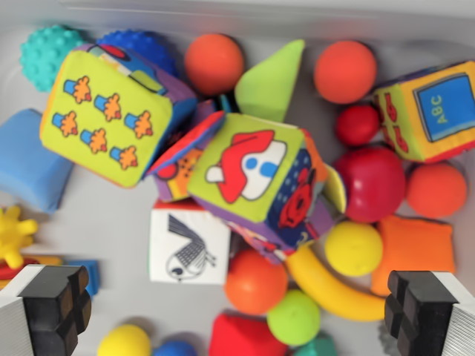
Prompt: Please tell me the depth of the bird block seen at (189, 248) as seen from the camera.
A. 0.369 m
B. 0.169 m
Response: A

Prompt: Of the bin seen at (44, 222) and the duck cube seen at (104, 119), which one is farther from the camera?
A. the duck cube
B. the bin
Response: B

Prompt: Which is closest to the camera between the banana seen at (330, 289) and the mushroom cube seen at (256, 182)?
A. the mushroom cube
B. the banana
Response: A

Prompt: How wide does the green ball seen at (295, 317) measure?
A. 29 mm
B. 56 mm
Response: B

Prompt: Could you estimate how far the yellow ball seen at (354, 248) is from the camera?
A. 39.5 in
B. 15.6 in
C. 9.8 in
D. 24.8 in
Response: B

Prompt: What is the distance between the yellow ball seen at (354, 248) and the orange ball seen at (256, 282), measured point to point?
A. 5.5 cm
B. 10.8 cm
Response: B

